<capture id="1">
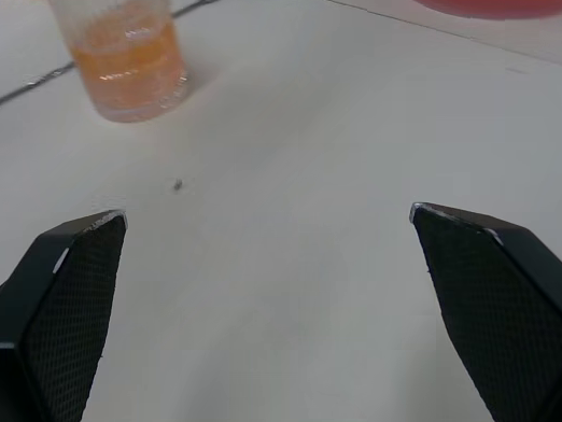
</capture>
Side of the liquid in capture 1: left.
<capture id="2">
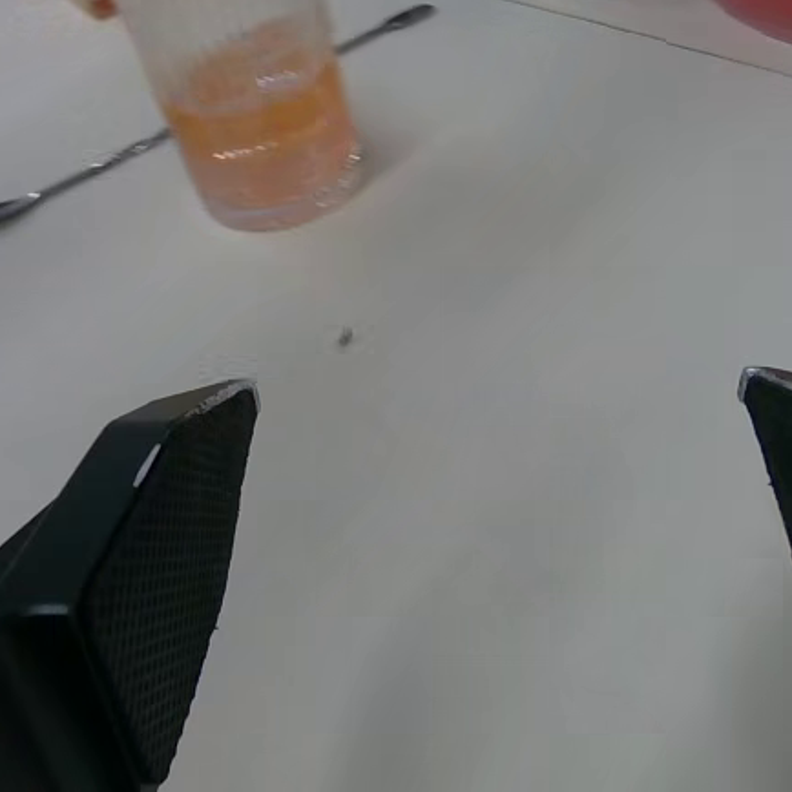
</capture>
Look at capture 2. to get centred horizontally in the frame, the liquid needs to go right.
